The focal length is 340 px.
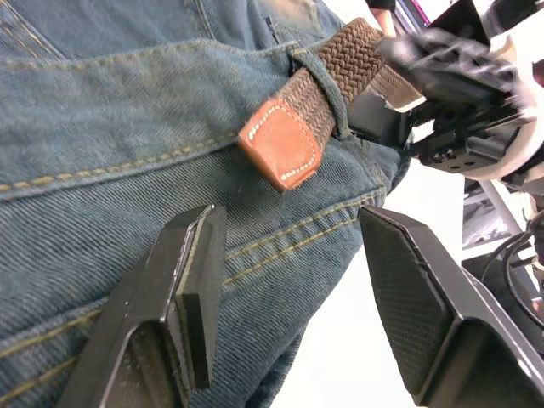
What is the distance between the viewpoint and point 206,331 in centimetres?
7.1

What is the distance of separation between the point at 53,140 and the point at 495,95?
0.164 meters

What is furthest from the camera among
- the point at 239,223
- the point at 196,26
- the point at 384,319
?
the point at 196,26

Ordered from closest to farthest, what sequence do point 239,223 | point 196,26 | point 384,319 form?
point 384,319, point 239,223, point 196,26

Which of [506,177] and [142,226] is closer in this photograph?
[142,226]

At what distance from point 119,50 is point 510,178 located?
0.700ft

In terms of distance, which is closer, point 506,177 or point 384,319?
point 384,319

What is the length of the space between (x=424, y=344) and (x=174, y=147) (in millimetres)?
90

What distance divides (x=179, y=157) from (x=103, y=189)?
0.094 feet

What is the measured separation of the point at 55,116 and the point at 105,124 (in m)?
0.013

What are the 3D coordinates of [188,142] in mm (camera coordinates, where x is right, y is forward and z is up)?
(-28, 116, 21)

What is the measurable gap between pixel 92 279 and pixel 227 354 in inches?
1.52

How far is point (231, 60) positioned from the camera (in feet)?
0.451

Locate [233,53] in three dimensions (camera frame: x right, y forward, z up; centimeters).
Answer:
(-1.5, 14.4, 6.4)

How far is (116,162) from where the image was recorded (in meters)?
0.096

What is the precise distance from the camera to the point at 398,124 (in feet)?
0.612

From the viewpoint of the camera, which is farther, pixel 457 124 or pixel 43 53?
pixel 457 124

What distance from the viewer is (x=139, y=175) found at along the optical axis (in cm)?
10.0

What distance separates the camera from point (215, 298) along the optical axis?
96mm

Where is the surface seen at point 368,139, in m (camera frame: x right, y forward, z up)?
(0.053, 0.180, 0.034)

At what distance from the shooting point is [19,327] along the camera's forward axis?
2.60 inches

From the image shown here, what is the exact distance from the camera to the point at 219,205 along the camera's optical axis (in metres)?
0.110

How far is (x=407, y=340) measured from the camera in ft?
0.233
